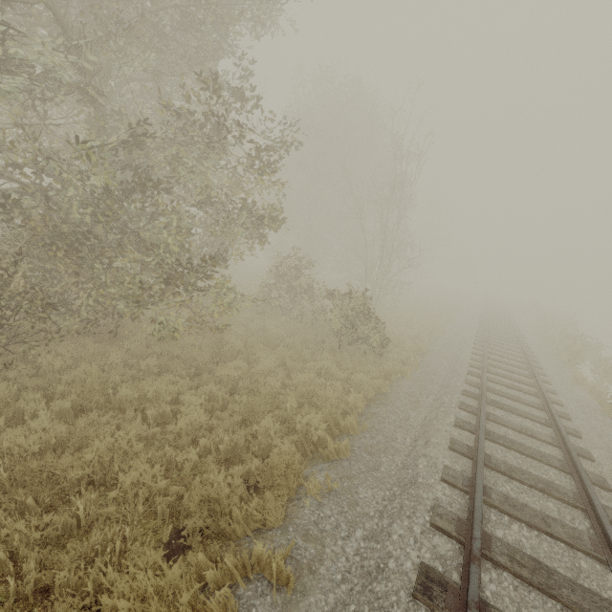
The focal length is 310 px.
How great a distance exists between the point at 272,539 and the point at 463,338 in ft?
47.8

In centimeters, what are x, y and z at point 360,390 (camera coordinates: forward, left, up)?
(850, -150, -235)

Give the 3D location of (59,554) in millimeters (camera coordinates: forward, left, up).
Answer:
(3092, 2488, -2507)

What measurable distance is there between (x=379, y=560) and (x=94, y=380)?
5484 millimetres

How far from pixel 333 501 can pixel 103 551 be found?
107 inches

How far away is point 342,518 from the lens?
3869mm

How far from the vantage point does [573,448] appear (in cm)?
595

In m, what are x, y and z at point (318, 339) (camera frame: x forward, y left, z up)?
(11.54, -0.49, -1.28)

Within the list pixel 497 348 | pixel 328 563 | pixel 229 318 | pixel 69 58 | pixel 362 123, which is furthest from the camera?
pixel 362 123

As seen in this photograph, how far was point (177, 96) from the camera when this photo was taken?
418 inches

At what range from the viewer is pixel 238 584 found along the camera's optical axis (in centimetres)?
300

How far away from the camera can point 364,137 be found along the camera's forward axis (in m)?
24.5

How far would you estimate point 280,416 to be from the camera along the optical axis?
6449 millimetres

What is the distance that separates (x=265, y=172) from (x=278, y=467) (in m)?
6.03

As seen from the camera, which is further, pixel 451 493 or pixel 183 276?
pixel 183 276

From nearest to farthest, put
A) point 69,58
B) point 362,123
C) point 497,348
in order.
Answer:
point 69,58
point 497,348
point 362,123

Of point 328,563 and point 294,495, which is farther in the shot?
point 294,495

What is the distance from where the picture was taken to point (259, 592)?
2914 mm

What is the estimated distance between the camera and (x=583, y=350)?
14477 millimetres

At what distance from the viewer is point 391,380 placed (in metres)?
9.09

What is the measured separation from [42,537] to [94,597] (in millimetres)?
937

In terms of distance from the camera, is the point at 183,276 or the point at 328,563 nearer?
the point at 328,563
